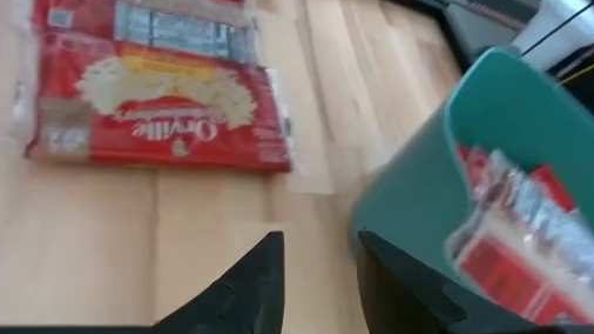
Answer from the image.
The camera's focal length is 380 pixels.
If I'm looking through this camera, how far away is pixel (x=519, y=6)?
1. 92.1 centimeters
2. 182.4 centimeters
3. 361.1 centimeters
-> 3
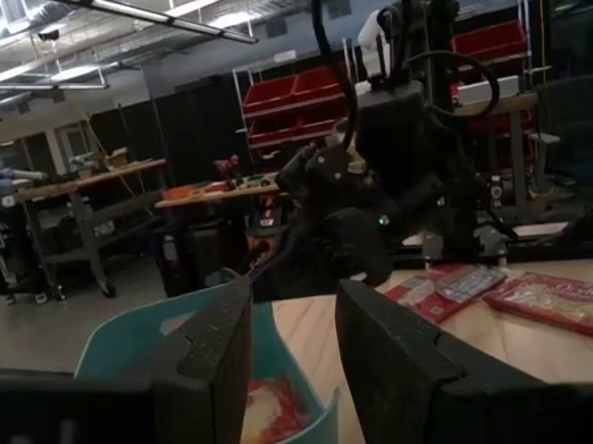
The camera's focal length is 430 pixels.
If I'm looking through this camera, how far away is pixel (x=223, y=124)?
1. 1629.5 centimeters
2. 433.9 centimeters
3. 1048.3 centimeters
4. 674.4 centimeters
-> 2
